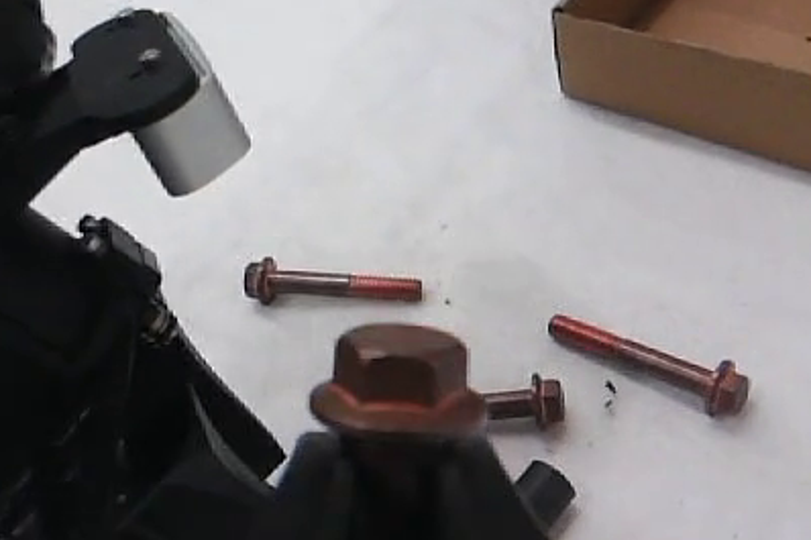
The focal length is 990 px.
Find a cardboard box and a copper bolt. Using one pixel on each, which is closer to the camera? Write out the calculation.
Cardboard box: pixel (793, 9), depth: about 46.6 cm
Copper bolt: pixel (263, 280), depth: about 40.4 cm
Compare the depths: 40.4 < 46.6
Closer to the camera: copper bolt
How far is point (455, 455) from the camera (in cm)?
10.8
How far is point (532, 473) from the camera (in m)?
0.326
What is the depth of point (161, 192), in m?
0.474
